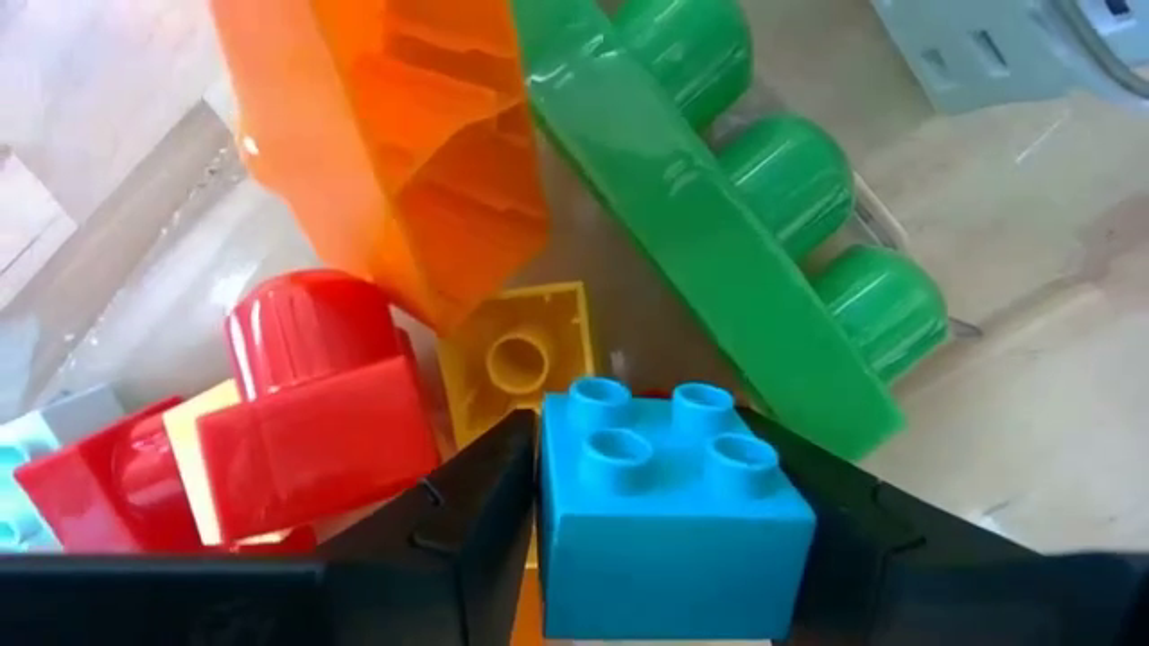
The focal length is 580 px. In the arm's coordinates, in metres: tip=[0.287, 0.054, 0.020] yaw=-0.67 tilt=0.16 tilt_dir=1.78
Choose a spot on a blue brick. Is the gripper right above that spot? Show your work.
Blue brick: at (665, 508)
Where the gripper would land: (633, 430)
Offset right in the picture ≈ 0.005 m
Offset up in the picture ≈ 0.008 m, after correcting for the viewing angle (in raw pixels, the point is below the landing spot)
Picture right, in the arm's axes = (cos(yaw), sin(yaw)) = (cos(-0.67), sin(-0.67)) = (0.784, -0.621)
Picture up, in the arm's axes = (-sin(yaw), cos(yaw)) = (0.621, 0.784)
Move = offset right × picture right + offset up × picture up = 0.005 × (0.784, -0.621) + 0.008 × (0.621, 0.784) = (0.009, 0.003) m
New position = tip + move = (0.287, 0.054) + (0.009, 0.003) = (0.296, 0.057) m
Length of the move = √(0.009² + 0.003²) = 0.009 m
Lined up (within 0.02 m)? 0.009 < 0.02, so yes
